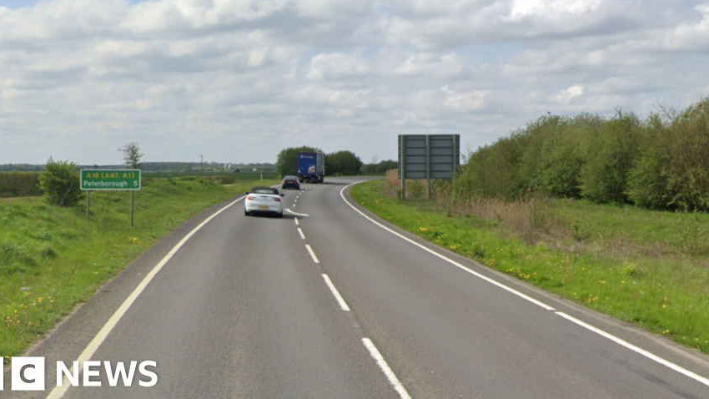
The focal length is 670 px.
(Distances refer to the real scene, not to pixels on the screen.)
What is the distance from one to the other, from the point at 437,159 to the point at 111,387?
3845 cm

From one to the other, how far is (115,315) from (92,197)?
88.0 ft

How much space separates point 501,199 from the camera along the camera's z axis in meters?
41.2

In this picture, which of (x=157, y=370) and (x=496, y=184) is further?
(x=496, y=184)

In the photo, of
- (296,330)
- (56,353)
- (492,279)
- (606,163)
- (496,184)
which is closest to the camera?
(56,353)

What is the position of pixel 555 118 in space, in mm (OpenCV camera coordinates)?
(14671, -5932, 48933)

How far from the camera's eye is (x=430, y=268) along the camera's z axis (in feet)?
51.1

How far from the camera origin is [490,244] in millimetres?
19618

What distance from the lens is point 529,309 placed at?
11133 mm

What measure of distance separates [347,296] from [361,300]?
0.39 metres

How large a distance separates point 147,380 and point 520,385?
3.83 meters

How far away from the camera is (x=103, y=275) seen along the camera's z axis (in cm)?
1356

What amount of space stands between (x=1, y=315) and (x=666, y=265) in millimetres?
16150

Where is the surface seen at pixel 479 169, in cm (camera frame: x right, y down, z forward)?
(886, -217, 4766)

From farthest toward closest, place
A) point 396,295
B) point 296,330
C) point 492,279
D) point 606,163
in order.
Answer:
point 606,163 > point 492,279 > point 396,295 > point 296,330

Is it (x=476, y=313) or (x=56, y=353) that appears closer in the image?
(x=56, y=353)

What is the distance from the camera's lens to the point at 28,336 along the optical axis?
27.9 ft

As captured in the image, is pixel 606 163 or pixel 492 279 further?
pixel 606 163

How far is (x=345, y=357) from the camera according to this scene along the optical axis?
7854 mm

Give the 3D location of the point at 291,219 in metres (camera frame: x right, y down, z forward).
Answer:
(-2.82, 0.91, 29.83)

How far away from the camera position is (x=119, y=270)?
1438cm

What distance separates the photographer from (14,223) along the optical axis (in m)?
21.2

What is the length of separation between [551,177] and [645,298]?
33.3 meters
